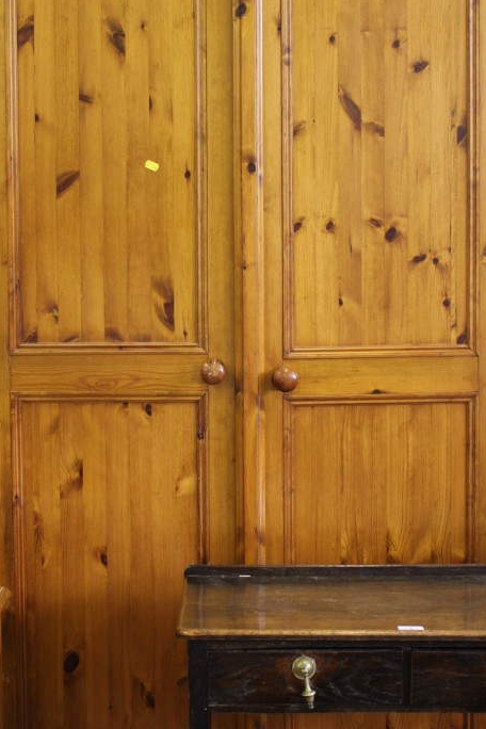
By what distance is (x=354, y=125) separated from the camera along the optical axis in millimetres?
2266

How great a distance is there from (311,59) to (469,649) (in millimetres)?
1221

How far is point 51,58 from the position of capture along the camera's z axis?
224 centimetres

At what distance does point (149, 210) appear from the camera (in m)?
2.27

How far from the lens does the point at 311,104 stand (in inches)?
89.0

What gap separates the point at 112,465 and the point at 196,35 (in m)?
0.93

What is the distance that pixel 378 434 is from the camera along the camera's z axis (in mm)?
2347

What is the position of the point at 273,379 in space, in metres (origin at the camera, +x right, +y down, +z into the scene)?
(0.06, 0.03, 2.29)

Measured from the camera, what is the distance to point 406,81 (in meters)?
2.26

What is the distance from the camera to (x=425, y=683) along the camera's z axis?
202cm

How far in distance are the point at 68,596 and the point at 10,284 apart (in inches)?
27.1

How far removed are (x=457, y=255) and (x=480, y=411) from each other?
1.12ft

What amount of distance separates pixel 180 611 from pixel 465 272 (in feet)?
3.04

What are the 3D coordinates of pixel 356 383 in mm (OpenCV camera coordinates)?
(243, 40, 2321)

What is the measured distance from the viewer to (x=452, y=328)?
91.7 inches

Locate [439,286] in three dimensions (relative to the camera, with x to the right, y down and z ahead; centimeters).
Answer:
(42, -17, 231)

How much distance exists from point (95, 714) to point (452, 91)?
1.55m

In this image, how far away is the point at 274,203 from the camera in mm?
2267
